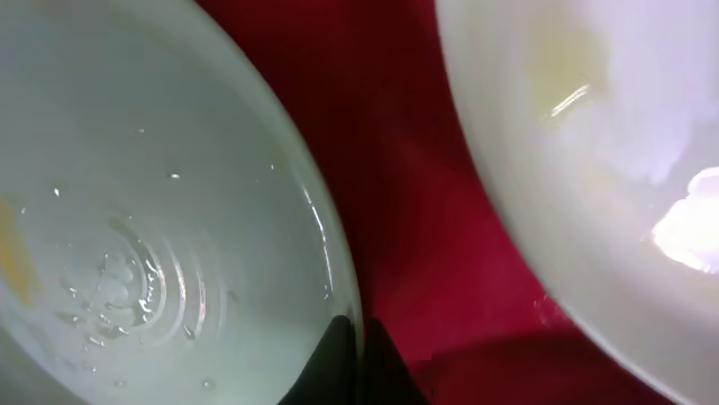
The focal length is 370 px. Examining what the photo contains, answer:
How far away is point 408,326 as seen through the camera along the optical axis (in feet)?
0.32

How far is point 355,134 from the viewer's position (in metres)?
0.09

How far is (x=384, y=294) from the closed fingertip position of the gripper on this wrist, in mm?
13

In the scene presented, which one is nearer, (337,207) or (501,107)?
(501,107)

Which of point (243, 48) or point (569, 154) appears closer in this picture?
point (569, 154)

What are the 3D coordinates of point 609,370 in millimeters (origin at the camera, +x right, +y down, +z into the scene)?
(62, 41, 88)

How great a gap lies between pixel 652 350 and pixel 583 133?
0.04 meters

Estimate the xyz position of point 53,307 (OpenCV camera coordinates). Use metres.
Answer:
(-0.105, 0.037, 0.126)

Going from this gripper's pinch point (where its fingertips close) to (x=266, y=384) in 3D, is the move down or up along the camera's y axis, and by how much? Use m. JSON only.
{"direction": "down", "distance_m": 0.024}

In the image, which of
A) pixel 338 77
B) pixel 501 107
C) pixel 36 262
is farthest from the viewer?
pixel 36 262

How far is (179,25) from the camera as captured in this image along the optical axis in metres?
0.09

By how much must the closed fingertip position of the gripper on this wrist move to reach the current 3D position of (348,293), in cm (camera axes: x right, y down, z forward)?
(-0.2, -1.0, 0.3)

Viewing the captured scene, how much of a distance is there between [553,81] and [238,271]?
8.9cm

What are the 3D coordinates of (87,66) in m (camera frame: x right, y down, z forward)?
(-0.070, -0.035, 0.094)

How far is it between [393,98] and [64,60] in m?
0.09

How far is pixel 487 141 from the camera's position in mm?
60

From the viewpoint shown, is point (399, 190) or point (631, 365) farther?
point (399, 190)

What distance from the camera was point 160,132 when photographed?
95 millimetres

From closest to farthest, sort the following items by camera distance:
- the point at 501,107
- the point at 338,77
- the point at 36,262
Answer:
the point at 501,107 → the point at 338,77 → the point at 36,262

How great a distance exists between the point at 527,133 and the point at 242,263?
0.261 feet

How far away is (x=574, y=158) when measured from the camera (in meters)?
0.07

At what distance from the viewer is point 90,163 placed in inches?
4.11

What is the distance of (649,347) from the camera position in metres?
0.07

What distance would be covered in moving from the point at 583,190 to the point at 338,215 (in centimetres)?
5.3

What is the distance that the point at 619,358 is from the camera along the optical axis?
0.07 metres

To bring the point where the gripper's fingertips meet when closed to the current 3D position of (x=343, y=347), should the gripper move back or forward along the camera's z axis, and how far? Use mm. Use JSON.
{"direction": "back", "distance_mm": 21}

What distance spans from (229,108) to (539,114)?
6.8 cm
